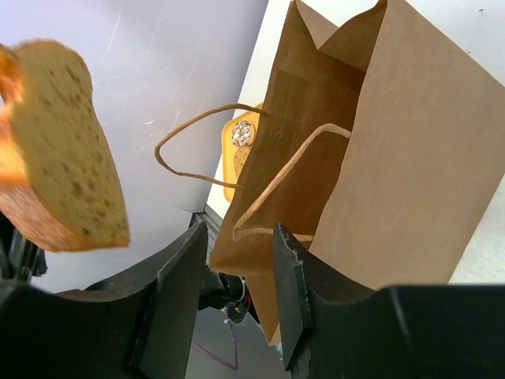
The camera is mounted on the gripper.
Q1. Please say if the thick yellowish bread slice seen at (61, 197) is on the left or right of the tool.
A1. Left

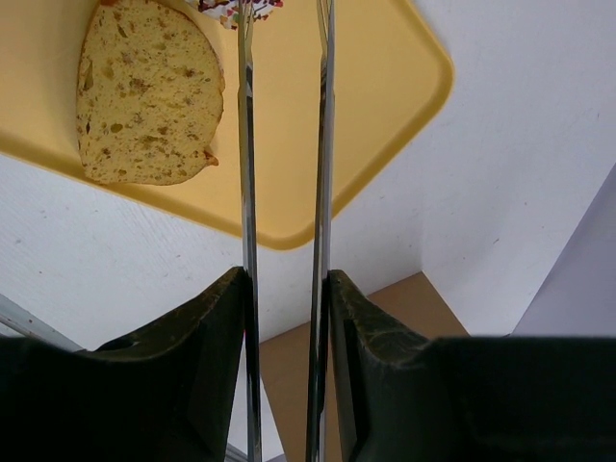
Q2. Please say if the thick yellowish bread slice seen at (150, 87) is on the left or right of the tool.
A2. Left

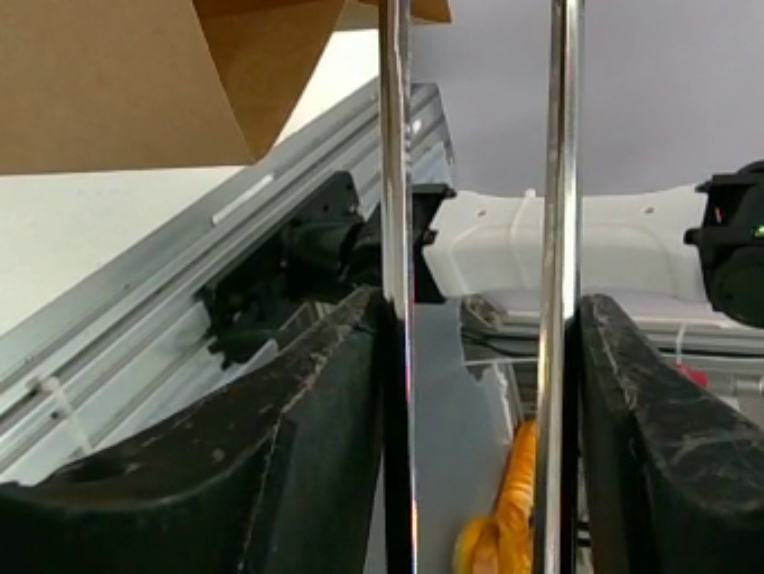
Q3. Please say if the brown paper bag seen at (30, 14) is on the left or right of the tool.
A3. Left

